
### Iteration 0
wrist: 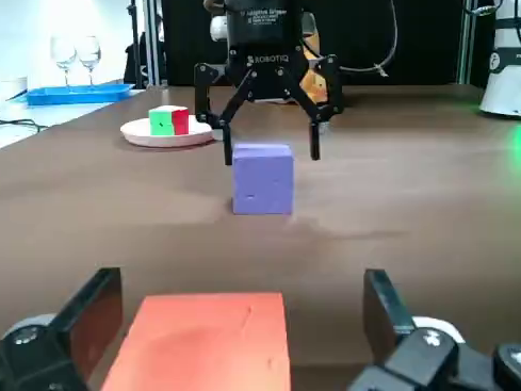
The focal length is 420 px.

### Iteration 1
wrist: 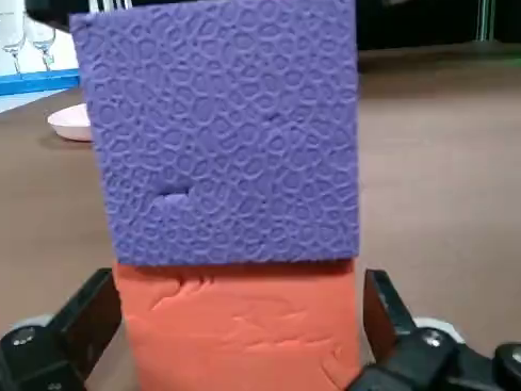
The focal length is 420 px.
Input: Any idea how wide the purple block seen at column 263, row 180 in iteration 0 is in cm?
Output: 6.1 centimeters
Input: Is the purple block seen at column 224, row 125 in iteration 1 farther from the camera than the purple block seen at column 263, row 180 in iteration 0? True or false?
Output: false
